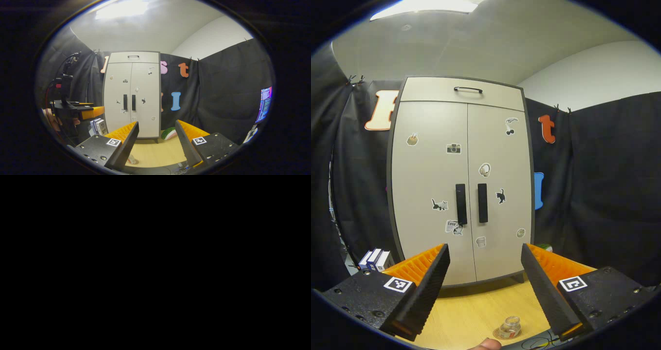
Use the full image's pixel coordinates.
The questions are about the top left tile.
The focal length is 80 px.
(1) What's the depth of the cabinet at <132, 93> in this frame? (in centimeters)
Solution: 63.5 cm
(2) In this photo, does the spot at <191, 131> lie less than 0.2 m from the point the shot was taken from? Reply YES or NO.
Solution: YES
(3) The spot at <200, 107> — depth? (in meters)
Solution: 1.089 m
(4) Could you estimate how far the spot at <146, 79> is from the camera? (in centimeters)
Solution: 67.3 cm
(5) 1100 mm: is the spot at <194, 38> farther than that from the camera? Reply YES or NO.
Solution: YES
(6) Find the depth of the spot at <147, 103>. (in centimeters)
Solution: 65.1 cm
